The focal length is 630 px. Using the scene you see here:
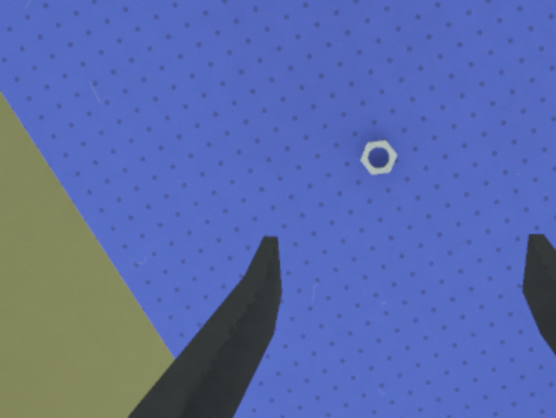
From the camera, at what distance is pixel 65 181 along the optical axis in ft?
0.895

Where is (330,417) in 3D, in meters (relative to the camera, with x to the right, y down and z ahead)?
(0.023, 0.091, 0.275)

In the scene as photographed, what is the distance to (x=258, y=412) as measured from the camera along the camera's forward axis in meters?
0.278

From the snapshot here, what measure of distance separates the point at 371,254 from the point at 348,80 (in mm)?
72

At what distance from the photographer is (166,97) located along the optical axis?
0.262 metres

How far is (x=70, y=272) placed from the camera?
279 mm

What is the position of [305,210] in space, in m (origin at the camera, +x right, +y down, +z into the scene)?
(0.012, 0.001, 0.263)

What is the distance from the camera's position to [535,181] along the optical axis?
9.82 inches

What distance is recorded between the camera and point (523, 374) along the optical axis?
0.262 meters

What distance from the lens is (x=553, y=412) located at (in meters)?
0.263

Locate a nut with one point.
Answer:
[383,168]

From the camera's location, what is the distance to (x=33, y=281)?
282 mm
